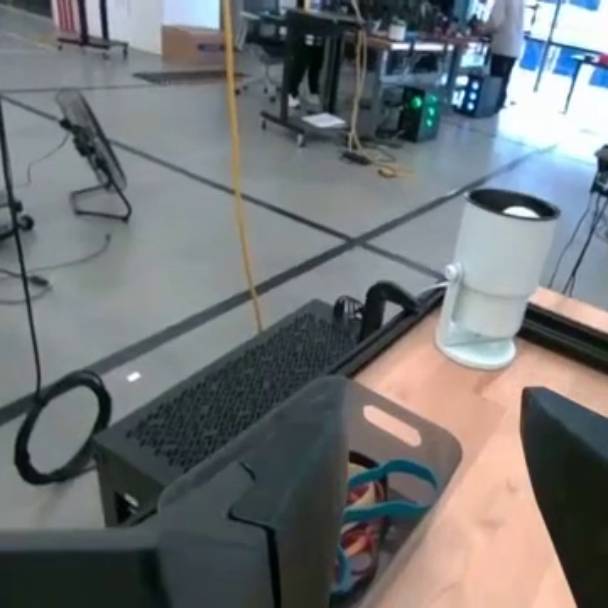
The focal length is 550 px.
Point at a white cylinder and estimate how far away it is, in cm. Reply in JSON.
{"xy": [509, 222], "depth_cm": 56.5}
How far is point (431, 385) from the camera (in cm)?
61.7
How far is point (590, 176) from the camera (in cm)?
510.1
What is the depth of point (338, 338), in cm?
113.7
